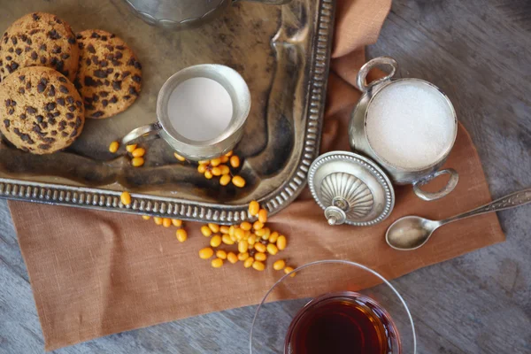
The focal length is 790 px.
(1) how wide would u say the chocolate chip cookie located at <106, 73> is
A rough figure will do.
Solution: 6 centimeters
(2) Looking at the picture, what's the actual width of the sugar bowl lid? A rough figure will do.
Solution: 7 centimeters
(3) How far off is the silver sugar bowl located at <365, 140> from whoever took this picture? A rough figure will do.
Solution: 56 centimeters
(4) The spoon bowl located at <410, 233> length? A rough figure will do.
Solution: 4 centimeters
